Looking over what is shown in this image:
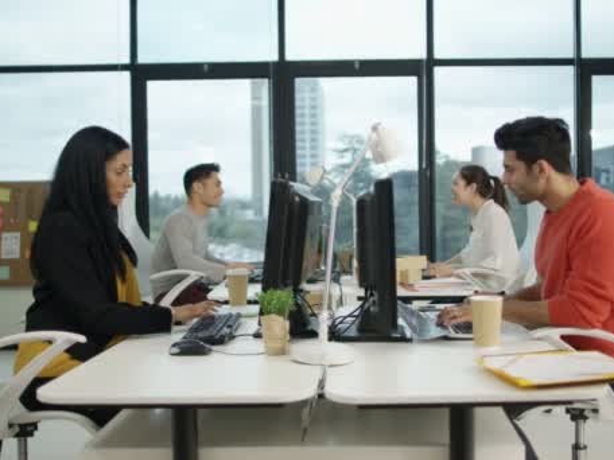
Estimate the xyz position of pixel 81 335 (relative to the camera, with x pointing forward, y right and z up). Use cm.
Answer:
(195, -60, -28)

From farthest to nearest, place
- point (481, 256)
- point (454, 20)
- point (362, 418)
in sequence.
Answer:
point (454, 20), point (481, 256), point (362, 418)

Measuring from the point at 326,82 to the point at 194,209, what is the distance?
1815 mm

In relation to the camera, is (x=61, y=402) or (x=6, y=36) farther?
(x=6, y=36)

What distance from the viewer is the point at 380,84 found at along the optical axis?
560 centimetres

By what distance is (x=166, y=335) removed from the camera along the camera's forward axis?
85.0 inches

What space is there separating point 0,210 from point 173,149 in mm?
1333

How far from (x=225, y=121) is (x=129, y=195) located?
5.43 feet

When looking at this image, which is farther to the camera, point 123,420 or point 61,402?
point 123,420

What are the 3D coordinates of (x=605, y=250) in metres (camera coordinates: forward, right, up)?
(2.07, 0.87, -0.06)

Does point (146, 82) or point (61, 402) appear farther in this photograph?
point (146, 82)

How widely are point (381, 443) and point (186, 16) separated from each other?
15.6ft

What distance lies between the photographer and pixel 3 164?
5.77 metres

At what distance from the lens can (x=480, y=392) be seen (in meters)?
1.38

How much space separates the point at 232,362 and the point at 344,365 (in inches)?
10.6

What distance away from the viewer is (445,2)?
552 cm

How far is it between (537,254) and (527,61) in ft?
11.0

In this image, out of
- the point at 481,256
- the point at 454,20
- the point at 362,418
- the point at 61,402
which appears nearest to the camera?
the point at 61,402

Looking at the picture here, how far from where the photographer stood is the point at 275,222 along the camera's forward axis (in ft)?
6.21

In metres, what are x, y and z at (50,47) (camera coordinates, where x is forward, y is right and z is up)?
(5.67, -1.98, 1.41)

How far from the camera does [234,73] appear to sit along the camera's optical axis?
564cm

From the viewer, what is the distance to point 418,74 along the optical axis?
5.53 metres

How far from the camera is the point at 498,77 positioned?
18.2ft
